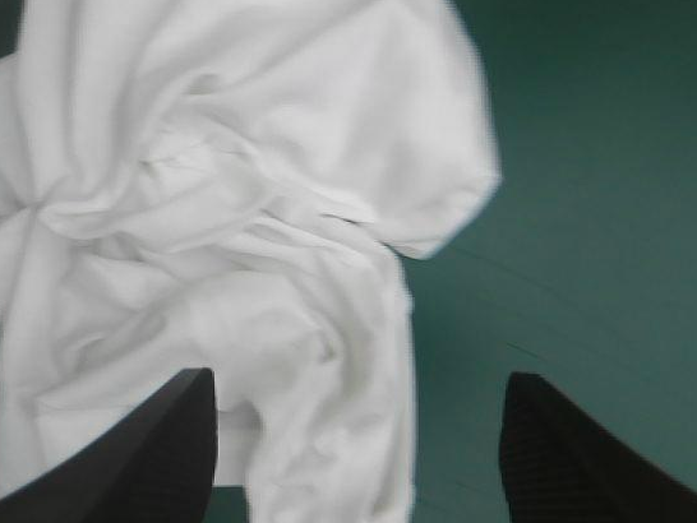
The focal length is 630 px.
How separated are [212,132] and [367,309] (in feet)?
0.312

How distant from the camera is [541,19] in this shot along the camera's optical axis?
0.286 meters

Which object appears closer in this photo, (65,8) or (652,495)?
(652,495)

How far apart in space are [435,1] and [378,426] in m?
0.178

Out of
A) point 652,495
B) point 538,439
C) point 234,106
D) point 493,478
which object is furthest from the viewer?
point 493,478

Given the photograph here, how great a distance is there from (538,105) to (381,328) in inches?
4.93

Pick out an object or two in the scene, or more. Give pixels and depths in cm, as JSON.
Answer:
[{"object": "T-shirt", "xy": [227, 203], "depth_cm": 24.0}]

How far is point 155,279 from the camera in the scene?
266 millimetres

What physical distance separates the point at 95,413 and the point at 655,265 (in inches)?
9.85

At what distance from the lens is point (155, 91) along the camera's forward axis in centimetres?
22.2

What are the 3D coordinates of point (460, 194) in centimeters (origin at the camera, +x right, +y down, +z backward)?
(4.7, -2.8, -26.5)

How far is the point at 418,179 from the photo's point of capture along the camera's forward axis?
0.259 meters

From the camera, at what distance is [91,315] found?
0.871 ft

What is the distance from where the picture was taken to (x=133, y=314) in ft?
0.850

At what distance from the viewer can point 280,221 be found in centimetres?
24.8

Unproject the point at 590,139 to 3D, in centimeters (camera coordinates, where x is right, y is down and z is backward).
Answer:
(11.0, -5.5, -28.6)

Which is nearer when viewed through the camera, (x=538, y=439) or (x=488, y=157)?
(x=538, y=439)

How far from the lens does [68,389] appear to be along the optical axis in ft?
0.822
